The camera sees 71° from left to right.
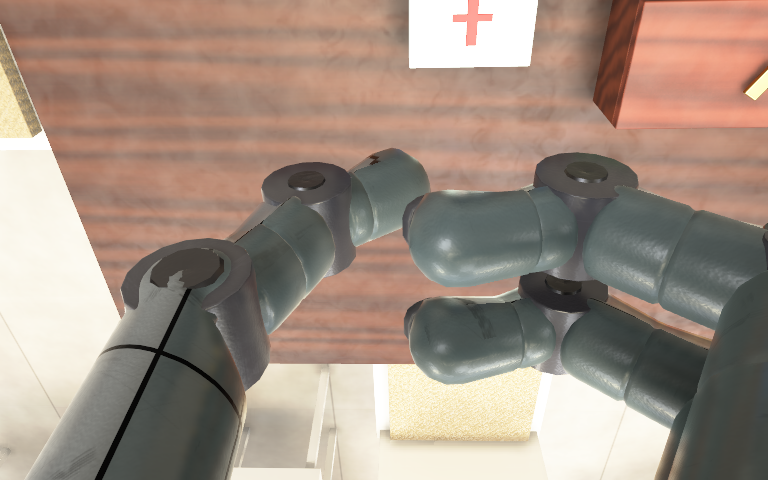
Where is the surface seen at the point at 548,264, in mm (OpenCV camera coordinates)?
(26, 4, 86)

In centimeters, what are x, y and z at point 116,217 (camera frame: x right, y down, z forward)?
(-41.3, -3.5, 83.5)

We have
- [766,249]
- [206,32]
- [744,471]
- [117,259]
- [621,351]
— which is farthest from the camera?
[117,259]

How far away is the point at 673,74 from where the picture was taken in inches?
23.35

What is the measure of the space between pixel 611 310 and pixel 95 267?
2058 mm

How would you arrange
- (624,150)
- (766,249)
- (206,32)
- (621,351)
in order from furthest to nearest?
1. (624,150)
2. (206,32)
3. (621,351)
4. (766,249)

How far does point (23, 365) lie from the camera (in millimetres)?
2167

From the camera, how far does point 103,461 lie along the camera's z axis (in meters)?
0.057

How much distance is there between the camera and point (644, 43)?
576 mm

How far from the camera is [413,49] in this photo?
2.032 feet

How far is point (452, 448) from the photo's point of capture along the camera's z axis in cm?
147.5

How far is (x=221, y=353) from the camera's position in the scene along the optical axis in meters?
0.074

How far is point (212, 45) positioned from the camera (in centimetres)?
68.2

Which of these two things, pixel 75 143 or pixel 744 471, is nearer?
pixel 744 471

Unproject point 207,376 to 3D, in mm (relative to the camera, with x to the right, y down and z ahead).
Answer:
(-23, 18, 70)

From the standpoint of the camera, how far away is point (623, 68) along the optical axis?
60.7 centimetres

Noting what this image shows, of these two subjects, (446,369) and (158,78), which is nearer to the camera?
(446,369)

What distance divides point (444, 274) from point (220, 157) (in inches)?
29.15

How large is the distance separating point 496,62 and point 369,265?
0.382 metres

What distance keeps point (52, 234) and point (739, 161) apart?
1.907m

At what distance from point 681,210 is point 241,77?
69.9 cm

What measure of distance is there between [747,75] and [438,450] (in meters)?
1.184

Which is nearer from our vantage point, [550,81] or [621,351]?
[621,351]
